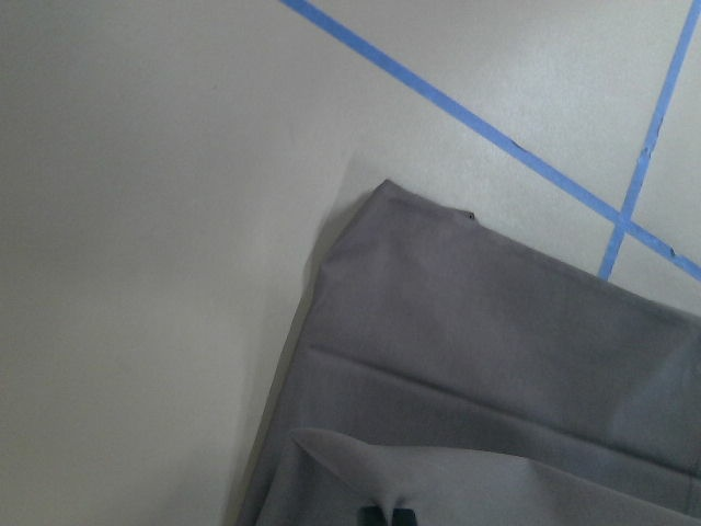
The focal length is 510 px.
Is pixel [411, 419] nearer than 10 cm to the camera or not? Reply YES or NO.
NO.
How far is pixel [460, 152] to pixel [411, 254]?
7.8 cm.
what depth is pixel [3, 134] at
25.8 cm.
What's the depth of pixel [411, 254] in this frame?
31.1 cm.
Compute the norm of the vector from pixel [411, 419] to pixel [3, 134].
26.9 cm.
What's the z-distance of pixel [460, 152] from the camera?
33.3 cm.
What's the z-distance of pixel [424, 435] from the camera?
30.5 cm.
